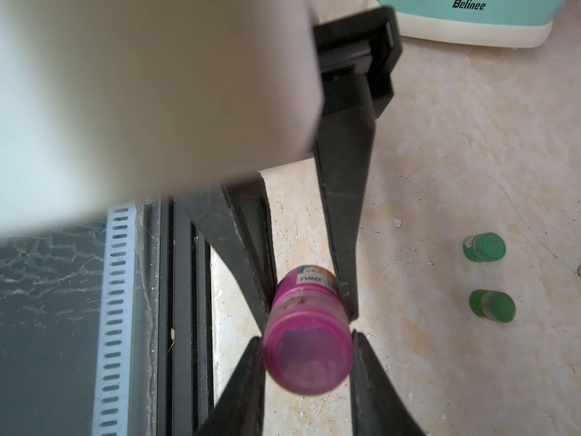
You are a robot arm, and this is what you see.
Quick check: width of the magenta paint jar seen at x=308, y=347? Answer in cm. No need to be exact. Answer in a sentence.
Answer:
The width of the magenta paint jar seen at x=308, y=347 is 3 cm.
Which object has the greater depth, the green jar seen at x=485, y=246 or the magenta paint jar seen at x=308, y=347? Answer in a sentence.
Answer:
Of the two, the green jar seen at x=485, y=246 and the magenta paint jar seen at x=308, y=347, the farther is the green jar.
